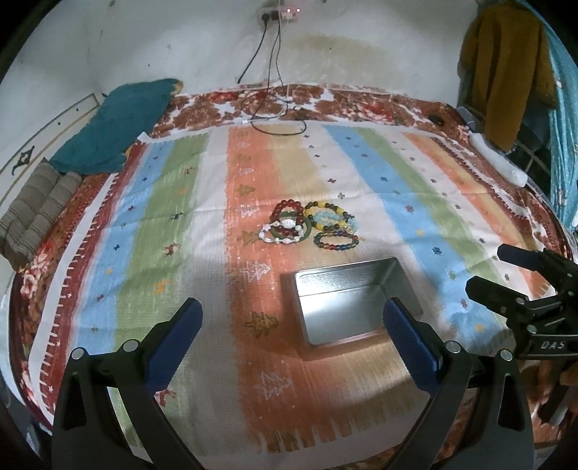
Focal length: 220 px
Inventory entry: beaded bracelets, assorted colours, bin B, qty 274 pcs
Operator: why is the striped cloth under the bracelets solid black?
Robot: It isn't black; it has pastel stripes in blue, green, orange and white.
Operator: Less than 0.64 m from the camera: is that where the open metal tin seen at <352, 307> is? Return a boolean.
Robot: true
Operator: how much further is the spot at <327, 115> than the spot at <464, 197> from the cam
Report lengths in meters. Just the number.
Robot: 0.267
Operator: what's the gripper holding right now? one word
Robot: Nothing
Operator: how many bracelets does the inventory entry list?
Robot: 274 pcs
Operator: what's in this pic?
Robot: A wrist-camera view of a striped cloth with a pile of beaded bracelets and an open metal container on it, with black gripper fingers at the bottom edge.
